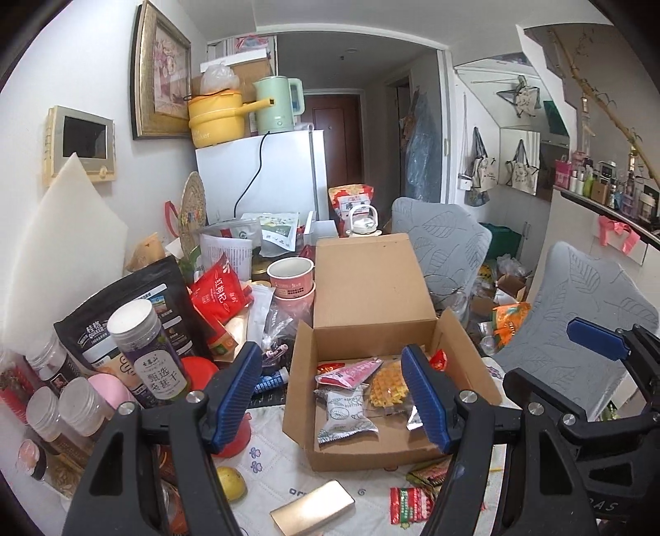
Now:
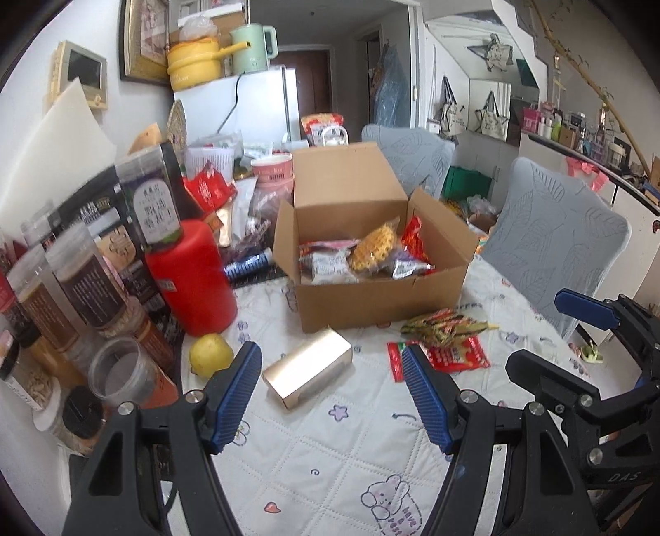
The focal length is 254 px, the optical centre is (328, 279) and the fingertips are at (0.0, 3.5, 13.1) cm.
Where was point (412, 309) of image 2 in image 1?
[420, 458]
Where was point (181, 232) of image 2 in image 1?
[189, 388]
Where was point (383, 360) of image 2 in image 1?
[384, 504]
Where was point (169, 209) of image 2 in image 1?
[174, 373]
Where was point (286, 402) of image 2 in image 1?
out of view
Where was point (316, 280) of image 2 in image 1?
[328, 425]
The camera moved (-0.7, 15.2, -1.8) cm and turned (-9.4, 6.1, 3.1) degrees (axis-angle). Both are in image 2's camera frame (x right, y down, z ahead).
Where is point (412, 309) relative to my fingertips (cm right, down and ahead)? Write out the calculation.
Match in image 1: (420, 458)
Lens distortion: too large to triangulate
Estimated depth ≈ 33.5 cm
Right of the camera ≈ 11.6 cm
Down from the camera ≈ 4.2 cm
Offset = (right, down, depth) - fingertips = (11.6, 4.2, 33.5) - (0.0, 3.5, 13.1) = (11.6, 0.7, 20.4) cm
If I closed now, would that point be between the fingertips? no
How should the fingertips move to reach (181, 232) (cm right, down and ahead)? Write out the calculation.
Match in image 1: (189, 388)
Lens distortion: too large to triangulate
Estimated depth ≈ 26.3 cm
Right of the camera ≈ -17.6 cm
Down from the camera ≈ -5.6 cm
Offset = (right, down, depth) - fingertips = (-17.6, -5.6, 26.3) - (0.0, 3.5, 13.1) = (-17.6, -9.1, 13.2) cm
If I closed now, would that point be between the fingertips? no
